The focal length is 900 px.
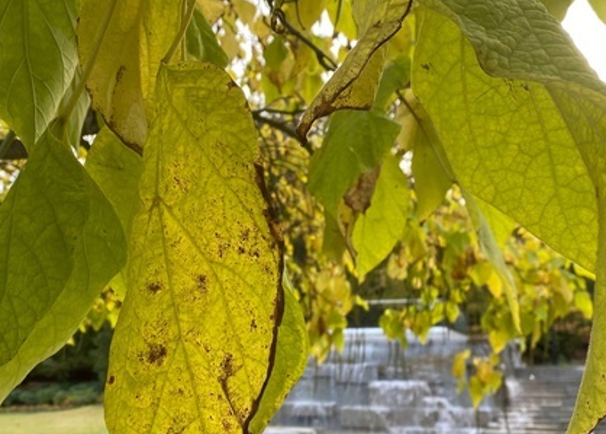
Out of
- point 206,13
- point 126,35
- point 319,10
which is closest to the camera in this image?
point 126,35

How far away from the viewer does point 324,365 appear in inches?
395

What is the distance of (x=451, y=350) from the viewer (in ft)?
32.3

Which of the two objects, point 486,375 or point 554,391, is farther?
point 554,391

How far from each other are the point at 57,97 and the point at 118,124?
20mm

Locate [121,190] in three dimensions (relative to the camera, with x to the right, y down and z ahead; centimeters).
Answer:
(-5, -1, 22)

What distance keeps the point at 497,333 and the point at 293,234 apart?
137 centimetres

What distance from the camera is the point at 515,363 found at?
1145cm

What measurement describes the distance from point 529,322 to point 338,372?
23.6 feet

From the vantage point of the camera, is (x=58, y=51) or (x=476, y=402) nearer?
(x=58, y=51)

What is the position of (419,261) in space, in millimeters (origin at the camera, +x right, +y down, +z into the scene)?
(349, 135, 2729)

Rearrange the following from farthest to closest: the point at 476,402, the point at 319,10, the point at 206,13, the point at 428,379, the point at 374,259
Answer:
the point at 428,379 > the point at 476,402 > the point at 319,10 > the point at 374,259 > the point at 206,13

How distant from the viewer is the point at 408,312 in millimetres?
2813

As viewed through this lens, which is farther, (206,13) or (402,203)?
(402,203)

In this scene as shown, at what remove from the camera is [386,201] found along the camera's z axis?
1.79 feet

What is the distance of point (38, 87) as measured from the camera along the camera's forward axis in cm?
21

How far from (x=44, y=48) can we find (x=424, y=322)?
2.53m

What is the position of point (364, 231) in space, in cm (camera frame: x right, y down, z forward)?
(4, 1, 53)

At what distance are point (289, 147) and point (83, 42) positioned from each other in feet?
9.74

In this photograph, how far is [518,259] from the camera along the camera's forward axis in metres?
2.67

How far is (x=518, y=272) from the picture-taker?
2581mm

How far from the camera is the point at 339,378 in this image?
9.97m

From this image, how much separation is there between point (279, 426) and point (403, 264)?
724 cm
